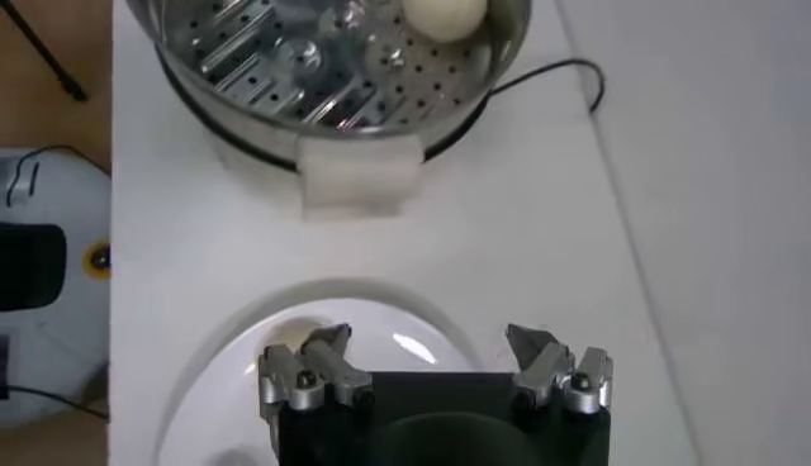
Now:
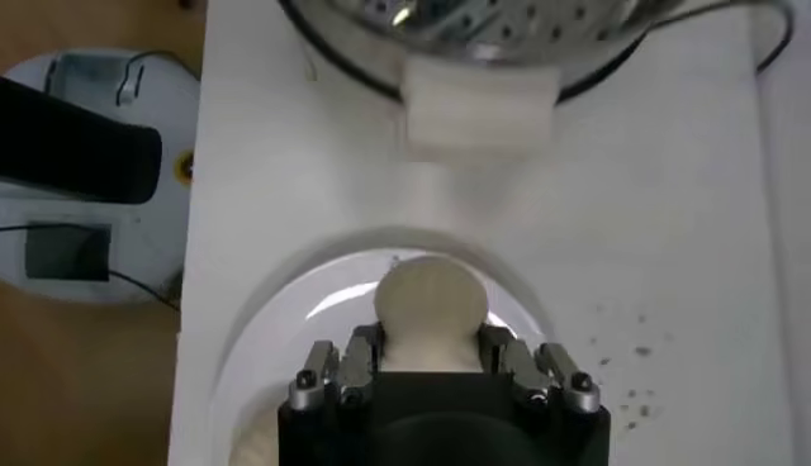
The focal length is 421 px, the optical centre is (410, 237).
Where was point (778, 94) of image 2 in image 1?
[606, 127]
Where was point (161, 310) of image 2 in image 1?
[78, 419]
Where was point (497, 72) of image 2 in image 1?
[373, 142]
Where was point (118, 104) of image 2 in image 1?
[9, 205]
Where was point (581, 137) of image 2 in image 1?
[465, 179]
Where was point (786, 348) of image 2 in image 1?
[657, 326]
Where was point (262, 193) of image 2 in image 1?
[185, 269]
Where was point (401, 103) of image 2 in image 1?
[299, 174]
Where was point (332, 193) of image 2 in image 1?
[253, 259]
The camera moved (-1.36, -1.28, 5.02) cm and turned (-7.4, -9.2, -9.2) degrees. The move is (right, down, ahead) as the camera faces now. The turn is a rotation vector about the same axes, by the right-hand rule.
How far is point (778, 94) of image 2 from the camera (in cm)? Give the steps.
Same point in image 1: (606, 127)
Lens distortion: small
Corrected for the turn = (606, 127) rotated by (7.4, 9.2, 9.2) degrees = (729, 96)
Shift in x = 729 - 778 = -49 px
Pixels from centre = 729 - 410 = 319 px
Depth = (focal length * move right - pixels from centre * move ahead) / shift = (421 * (-1.36) - 319 * 5.02) / (-49) = (-572.56 - 1601.38) / (-49) = -2173.94 / (-49) = 44.4 cm
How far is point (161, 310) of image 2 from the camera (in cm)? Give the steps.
Same point in image 1: (78, 419)
Lens distortion: small
Corrected for the turn = (78, 419) rotated by (7.4, 9.2, 9.2) degrees = (169, 301)
Shift in y = 301 - 310 = -9 px, too small to triangulate
Depth ≈ 111.5 cm
